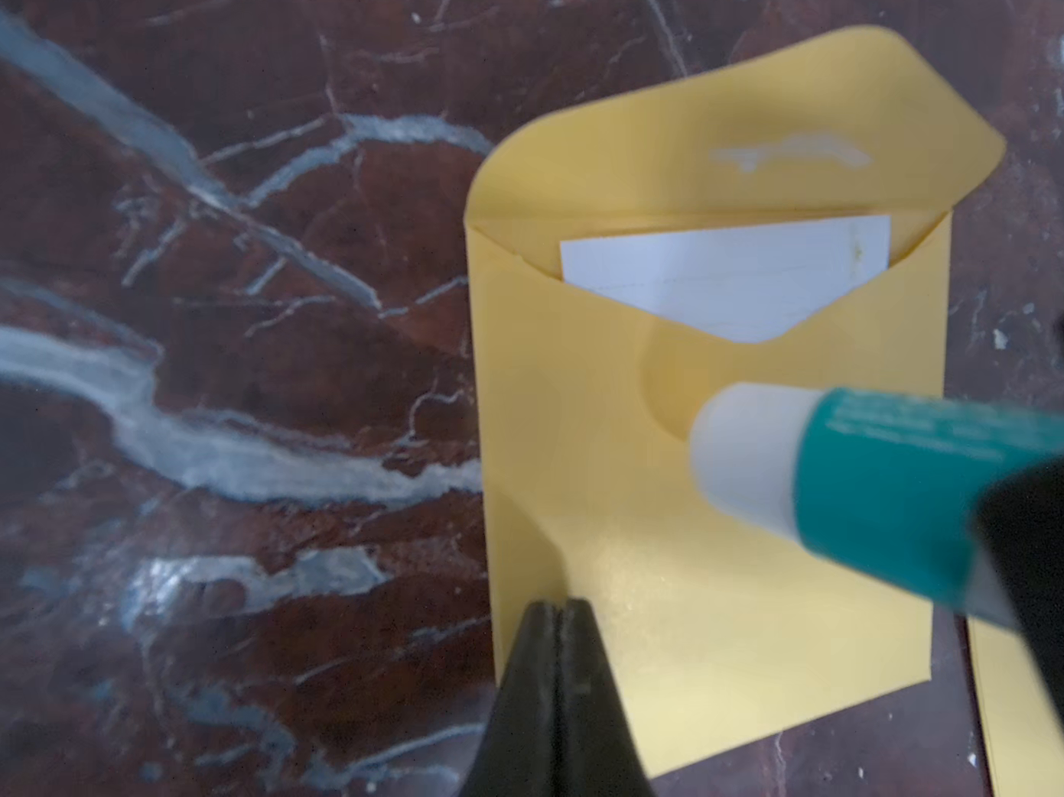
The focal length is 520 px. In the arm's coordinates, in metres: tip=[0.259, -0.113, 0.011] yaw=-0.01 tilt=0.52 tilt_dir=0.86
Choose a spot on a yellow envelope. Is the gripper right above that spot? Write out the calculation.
Yellow envelope: at (701, 594)
Going straight down, the gripper lands at: (551, 614)
Error right in the image ≈ 0.034 m
Error up in the image ≈ -0.002 m
Image right, in the arm's axes = (cos(yaw), sin(yaw)) = (cos(-0.01), sin(-0.01)) = (1.000, -0.010)
Image up, in the arm's axes = (-sin(yaw), cos(yaw)) = (0.010, 1.000)
Move = error right × image right + error up × image up = 0.034 × (1.000, -0.010) + (-0.002) × (0.010, 1.000) = (0.034, -0.002) m
New position = tip + move = (0.259, -0.113) + (0.034, -0.002) = (0.293, -0.115) m
Length of the move = √(0.034² + (-0.002)²) = 0.034 m
Lined up (within 0.02 m)? 0.034 ≥ 0.02, so no
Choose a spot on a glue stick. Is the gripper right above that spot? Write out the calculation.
Glue stick: at (886, 484)
Going straight down, the gripper lands at: (551, 614)
Error right in the image ≈ 0.025 m
Error up in the image ≈ 0.037 m
Image right, in the arm's axes = (cos(yaw), sin(yaw)) = (cos(-0.01), sin(-0.01)) = (1.000, -0.010)
Image up, in the arm's axes = (-sin(yaw), cos(yaw)) = (0.010, 1.000)
Move = error right × image right + error up × image up = 0.025 × (1.000, -0.010) + 0.037 × (0.010, 1.000) = (0.025, 0.037) m
New position = tip + move = (0.259, -0.113) + (0.025, 0.037) = (0.284, -0.076) m
Length of the move = √(0.025² + 0.037²) = 0.045 m
Lined up (within 0.02 m)? 0.045 ≥ 0.02, so no
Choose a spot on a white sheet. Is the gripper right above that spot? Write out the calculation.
White sheet: at (724, 275)
Going straight down, the gripper lands at: (551, 614)
Error right in the image ≈ 0.036 m
Error up in the image ≈ 0.061 m
Image right, in the arm's axes = (cos(yaw), sin(yaw)) = (cos(-0.01), sin(-0.01)) = (1.000, -0.010)
Image up, in the arm's axes = (-sin(yaw), cos(yaw)) = (0.010, 1.000)
Move = error right × image right + error up × image up = 0.036 × (1.000, -0.010) + 0.061 × (0.010, 1.000) = (0.037, 0.061) m
New position = tip + move = (0.259, -0.113) + (0.037, 0.061) = (0.296, -0.052) m
Length of the move = √(0.037² + 0.061²) = 0.071 m
Lined up (within 0.02 m)? 0.071 ≥ 0.02, so no
